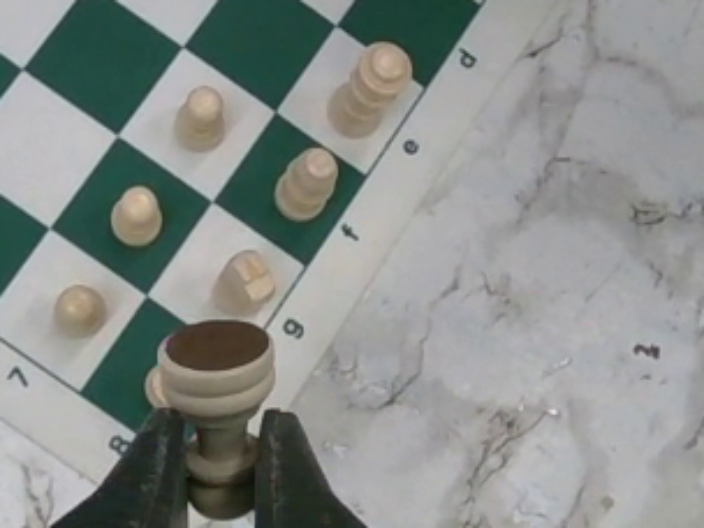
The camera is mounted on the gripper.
Operator: Range to the point at 5,121?
Robot: 31.3 centimetres
Operator: Range to the point at 12,413?
Robot: 29.9 centimetres
Operator: Range to the point at 614,515?
Robot: 33.7 centimetres
Operator: Range to the point at 700,265?
Robot: 35.8 centimetres
Operator: Range to the point at 110,522?
Robot: 9.6 centimetres
Operator: Range to the point at 536,86?
Robot: 35.5 centimetres
Operator: Range to the point at 663,28?
Robot: 36.9 centimetres
Operator: Please give distance of the point at 12,413 from the point at 110,522.
Robot: 21.9 centimetres
